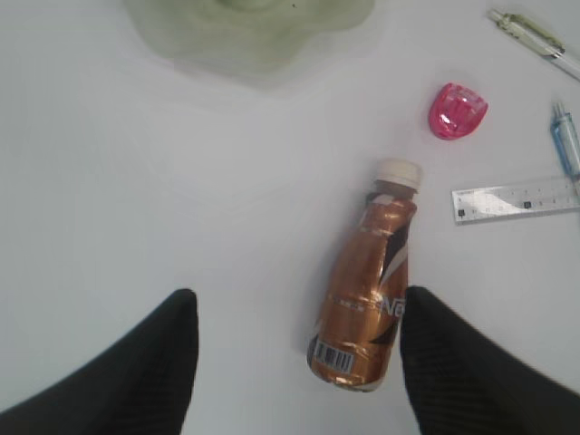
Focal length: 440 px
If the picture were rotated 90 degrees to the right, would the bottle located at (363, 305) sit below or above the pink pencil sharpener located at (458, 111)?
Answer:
above
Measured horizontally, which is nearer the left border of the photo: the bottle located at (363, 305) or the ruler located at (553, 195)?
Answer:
the bottle
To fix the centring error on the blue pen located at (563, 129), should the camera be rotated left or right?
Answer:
right
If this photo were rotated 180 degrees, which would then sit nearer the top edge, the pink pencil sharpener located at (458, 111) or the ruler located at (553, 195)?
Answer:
the ruler
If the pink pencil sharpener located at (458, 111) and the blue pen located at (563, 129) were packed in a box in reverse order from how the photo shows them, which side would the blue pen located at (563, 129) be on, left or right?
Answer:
left
